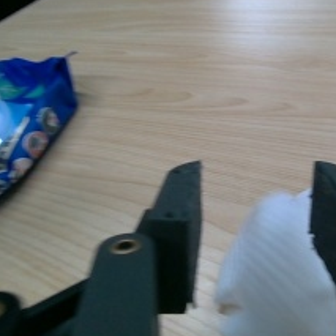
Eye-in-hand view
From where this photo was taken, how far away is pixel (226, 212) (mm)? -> Roughly 195 millimeters
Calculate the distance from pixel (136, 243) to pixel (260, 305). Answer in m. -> Roughly 0.069 meters
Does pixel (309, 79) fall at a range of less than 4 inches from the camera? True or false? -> False
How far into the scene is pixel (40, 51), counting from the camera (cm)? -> Roughly 45.5 centimeters
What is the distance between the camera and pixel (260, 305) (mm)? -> Roughly 117 millimeters
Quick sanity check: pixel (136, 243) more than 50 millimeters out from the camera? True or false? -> True
